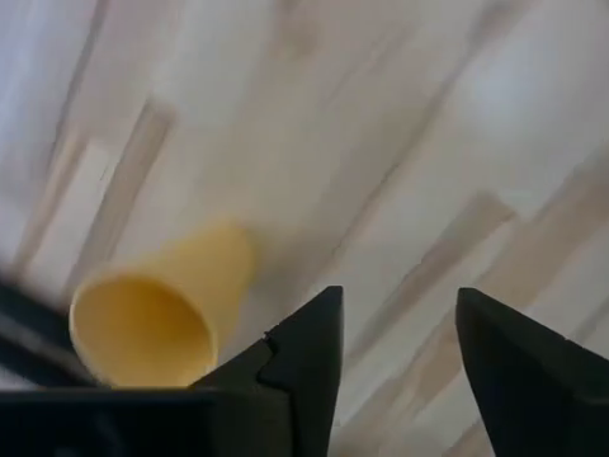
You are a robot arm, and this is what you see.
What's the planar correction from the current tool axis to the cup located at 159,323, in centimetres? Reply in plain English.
To line the gripper up with the cup located at 159,323 in its own frame, it should move 14.2 cm to the left and 8.8 cm down.
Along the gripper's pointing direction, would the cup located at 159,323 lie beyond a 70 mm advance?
yes
